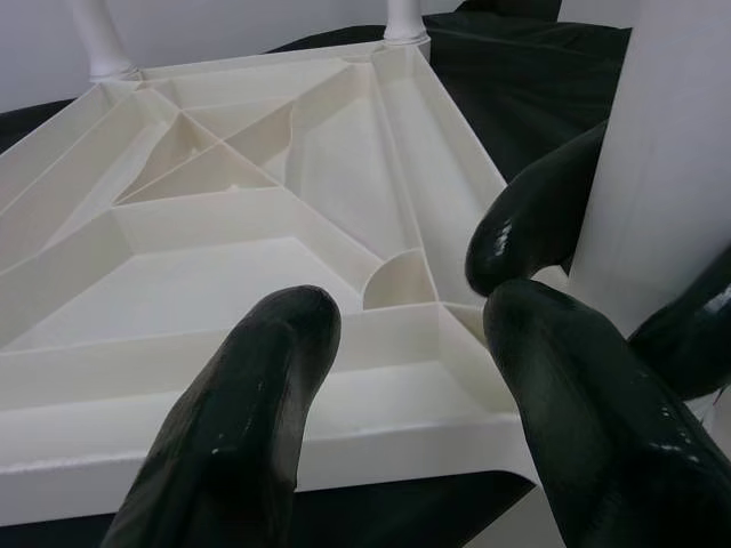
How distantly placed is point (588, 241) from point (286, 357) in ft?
0.261

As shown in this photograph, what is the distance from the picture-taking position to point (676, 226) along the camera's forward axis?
0.293 ft

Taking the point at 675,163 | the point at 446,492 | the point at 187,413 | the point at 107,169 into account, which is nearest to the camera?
the point at 187,413

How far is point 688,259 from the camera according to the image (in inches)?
3.57

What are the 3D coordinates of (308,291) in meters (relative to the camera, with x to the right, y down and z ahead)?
(-0.012, 0.004, 0.095)

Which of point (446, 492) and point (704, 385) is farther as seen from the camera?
point (446, 492)

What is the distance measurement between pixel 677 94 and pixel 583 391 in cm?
5.6

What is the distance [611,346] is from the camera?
6.8 cm

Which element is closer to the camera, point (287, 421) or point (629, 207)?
point (287, 421)

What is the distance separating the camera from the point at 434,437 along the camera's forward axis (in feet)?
0.430

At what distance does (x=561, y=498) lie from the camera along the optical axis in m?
0.068

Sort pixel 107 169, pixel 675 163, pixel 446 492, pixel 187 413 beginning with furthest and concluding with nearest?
1. pixel 107 169
2. pixel 446 492
3. pixel 675 163
4. pixel 187 413

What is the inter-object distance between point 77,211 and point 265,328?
0.783 ft

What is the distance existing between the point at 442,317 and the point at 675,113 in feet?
0.267

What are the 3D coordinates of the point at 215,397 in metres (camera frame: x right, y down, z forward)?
(-0.021, 0.017, 0.062)

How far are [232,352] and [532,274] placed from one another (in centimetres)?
7.5

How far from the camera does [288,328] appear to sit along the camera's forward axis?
0.078 meters

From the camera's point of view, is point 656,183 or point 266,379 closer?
point 266,379

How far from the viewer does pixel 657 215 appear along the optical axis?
91mm

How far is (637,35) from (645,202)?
0.031m

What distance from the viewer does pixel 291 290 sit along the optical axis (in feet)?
0.308

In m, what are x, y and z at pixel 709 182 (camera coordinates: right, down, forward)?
(0.061, -0.017, 0.083)

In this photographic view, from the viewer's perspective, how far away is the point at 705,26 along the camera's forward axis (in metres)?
0.074
